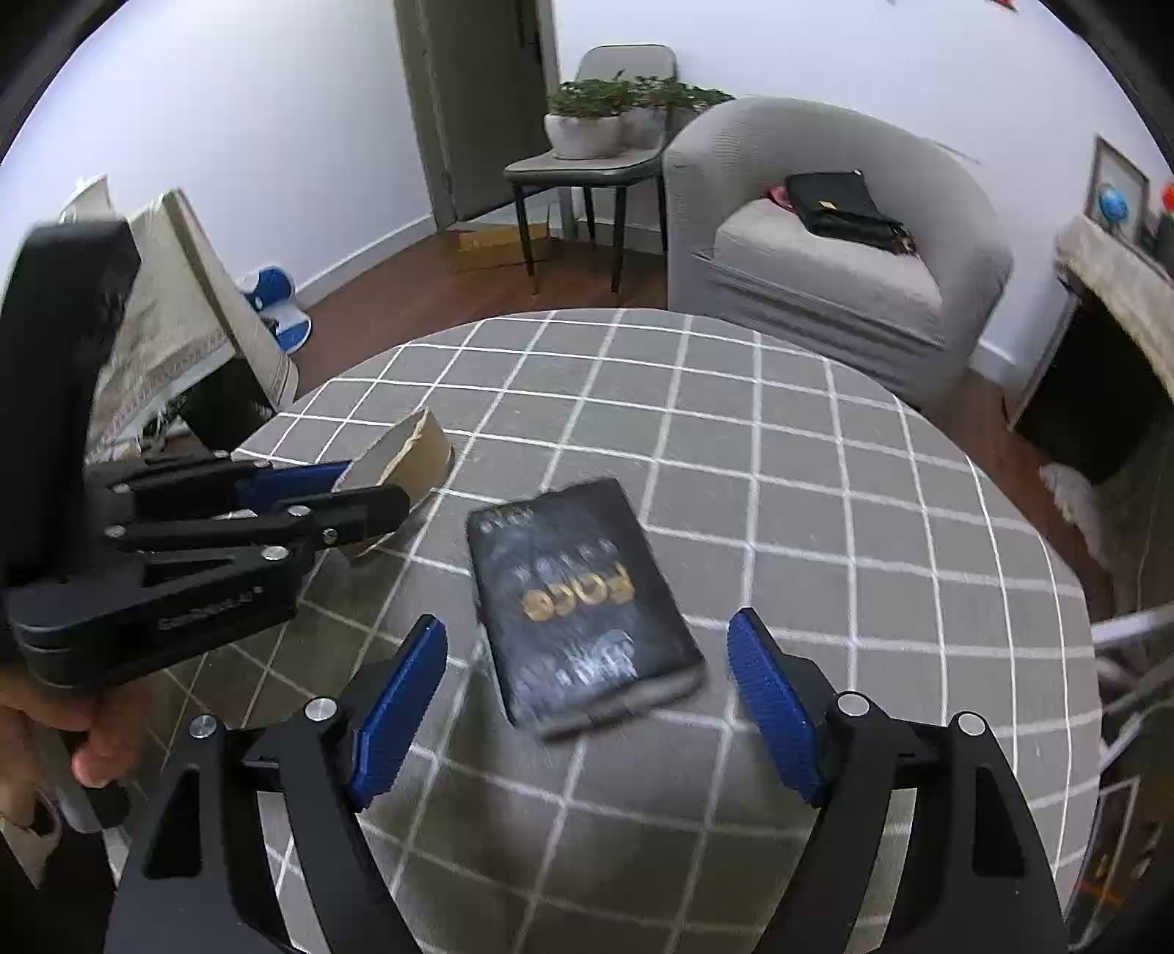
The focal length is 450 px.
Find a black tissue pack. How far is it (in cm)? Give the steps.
Pixel: (588, 634)
Edges: (486, 630), (665, 582)
Size in the image = √((665 − 486)² + (630 − 582)²) = 185 px
Actual size ≈ 5.2 cm
Depth = focal length × actual size / size in the image = 450 × 5.2 / 185 = 12.6 cm
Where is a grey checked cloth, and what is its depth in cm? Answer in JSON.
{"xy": [780, 485], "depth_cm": 17.2}
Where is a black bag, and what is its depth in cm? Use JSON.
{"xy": [833, 203], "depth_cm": 76.1}
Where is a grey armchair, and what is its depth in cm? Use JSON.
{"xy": [907, 319], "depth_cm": 65.0}
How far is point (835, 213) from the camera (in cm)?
73.4
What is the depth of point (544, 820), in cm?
10.5
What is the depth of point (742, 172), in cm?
78.0
